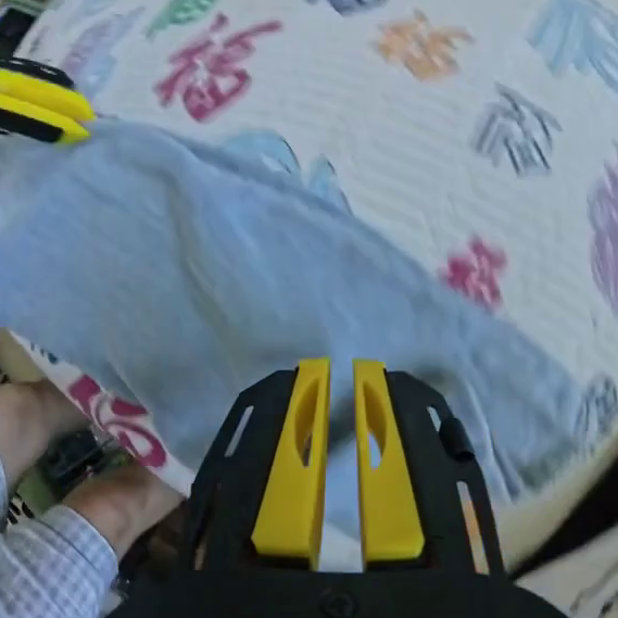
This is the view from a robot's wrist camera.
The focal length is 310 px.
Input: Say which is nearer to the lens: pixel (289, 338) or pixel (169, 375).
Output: Pixel (289, 338).
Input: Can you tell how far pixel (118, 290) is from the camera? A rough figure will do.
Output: 273 millimetres.
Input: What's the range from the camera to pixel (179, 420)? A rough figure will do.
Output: 267 millimetres.
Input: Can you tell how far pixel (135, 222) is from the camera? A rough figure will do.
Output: 260 millimetres.
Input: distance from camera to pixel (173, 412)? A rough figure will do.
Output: 269 millimetres.
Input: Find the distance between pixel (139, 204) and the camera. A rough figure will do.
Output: 257 millimetres.
